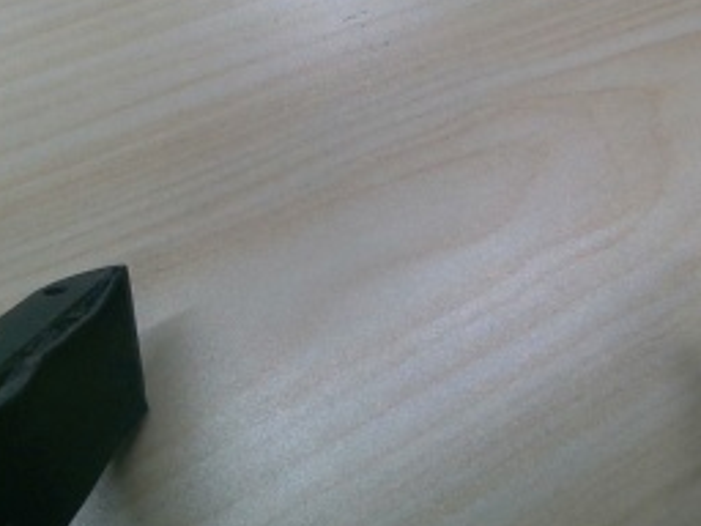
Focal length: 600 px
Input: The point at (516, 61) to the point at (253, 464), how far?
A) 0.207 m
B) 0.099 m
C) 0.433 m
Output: B) 0.099 m
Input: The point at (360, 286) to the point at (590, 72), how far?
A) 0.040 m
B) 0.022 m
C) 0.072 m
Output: C) 0.072 m
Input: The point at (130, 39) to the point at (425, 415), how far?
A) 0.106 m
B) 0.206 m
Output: A) 0.106 m
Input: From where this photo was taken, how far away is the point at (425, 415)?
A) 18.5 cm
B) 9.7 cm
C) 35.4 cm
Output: B) 9.7 cm
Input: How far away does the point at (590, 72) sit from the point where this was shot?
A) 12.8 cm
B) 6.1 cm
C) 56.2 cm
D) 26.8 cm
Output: A) 12.8 cm
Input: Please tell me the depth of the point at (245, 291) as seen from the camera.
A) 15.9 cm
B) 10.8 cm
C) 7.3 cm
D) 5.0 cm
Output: B) 10.8 cm
